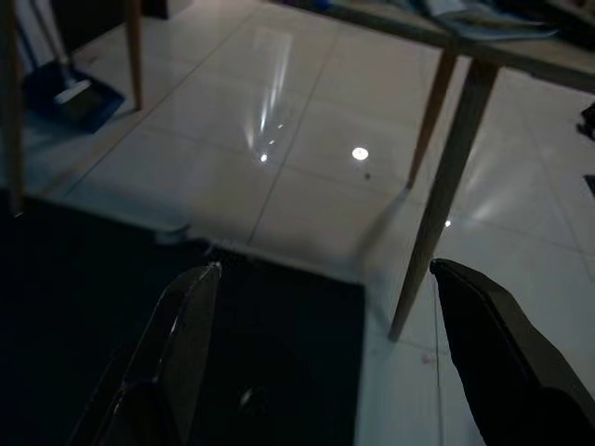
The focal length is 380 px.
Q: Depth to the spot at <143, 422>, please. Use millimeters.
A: About 68 millimeters
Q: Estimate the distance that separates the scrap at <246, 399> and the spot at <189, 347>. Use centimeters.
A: About 81.9 centimeters
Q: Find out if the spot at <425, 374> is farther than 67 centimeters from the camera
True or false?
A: True
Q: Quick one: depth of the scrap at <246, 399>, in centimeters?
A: About 81.2 centimeters
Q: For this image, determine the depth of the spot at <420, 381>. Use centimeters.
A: About 90.1 centimeters
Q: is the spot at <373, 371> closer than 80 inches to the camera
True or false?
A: True
